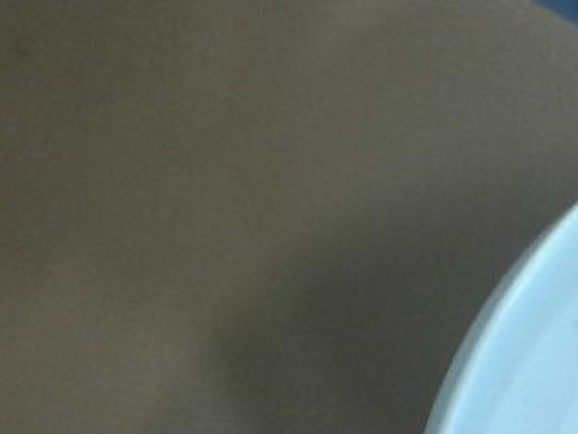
The distance between the lens and point column 258, row 398 is 20 centimetres.
The camera is separated from point column 289, row 157 by 19 centimetres.
The depth at point column 363, row 291 is 20 centimetres.
Measured point to point, point column 92, row 219 and point column 258, row 398 are 6 centimetres apart.
The camera sees point column 92, row 219 at a depth of 18 centimetres.
By my estimate, point column 262, row 39 is 18 centimetres from the camera.
In this image, the depth of point column 98, row 21 is roughly 18 centimetres.
